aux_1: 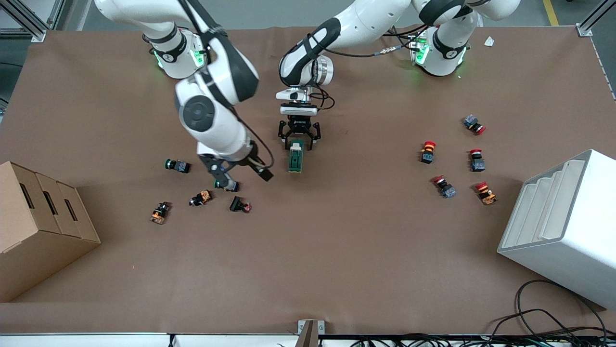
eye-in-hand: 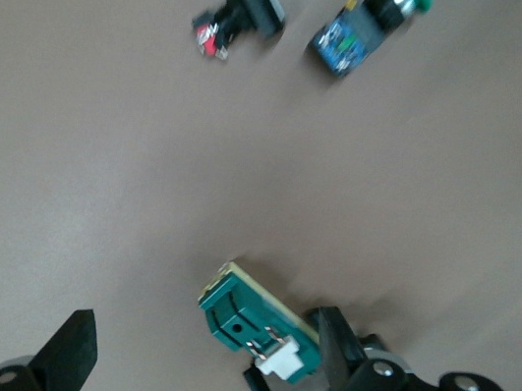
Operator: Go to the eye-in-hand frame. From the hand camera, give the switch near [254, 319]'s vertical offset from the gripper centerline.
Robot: 7.3 cm down.
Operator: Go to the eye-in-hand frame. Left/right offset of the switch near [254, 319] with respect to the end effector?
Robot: 2.9 cm to the right.
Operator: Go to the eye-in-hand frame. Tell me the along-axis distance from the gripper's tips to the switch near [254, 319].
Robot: 13.7 cm.
